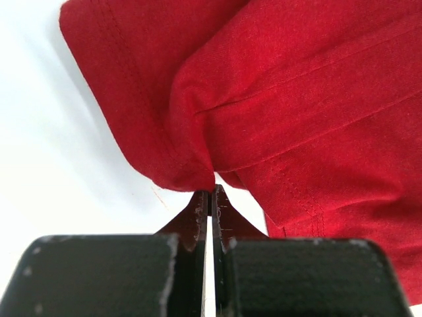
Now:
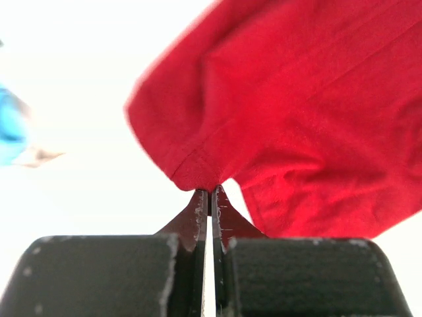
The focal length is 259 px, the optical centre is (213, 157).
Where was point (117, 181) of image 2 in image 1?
[62, 191]
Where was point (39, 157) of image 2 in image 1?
out of view
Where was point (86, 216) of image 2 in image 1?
[11, 237]
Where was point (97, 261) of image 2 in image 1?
on the gripper
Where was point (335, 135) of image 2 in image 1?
out of view
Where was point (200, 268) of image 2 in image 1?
on the gripper
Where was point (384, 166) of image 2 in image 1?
out of view
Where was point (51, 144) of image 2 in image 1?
out of view
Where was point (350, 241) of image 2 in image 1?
on the gripper
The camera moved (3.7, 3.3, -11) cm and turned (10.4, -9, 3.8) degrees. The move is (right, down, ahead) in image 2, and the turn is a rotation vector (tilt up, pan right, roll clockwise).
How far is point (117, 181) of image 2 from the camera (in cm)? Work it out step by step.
Same point in image 1: (62, 191)
Lens distortion: small
Corrected for the turn = (62, 191) rotated by (-10.4, 9, -3.8) degrees = (111, 245)
Shift in y = 245 − 181 = 64 px
Pixels from centre = 245 − 157 = 88 px
Depth = (focal length × move down − pixels from centre × move ahead) ÷ shift = (259 × 3.3 − 88 × (-11)) ÷ 64 = (854.7 − (-968)) ÷ 64 = 1822.7 ÷ 64 = 28.5 cm
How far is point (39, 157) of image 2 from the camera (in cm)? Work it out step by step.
Same point in image 1: out of view, so can't triangulate
Depth by eye ≈ 26.9 cm
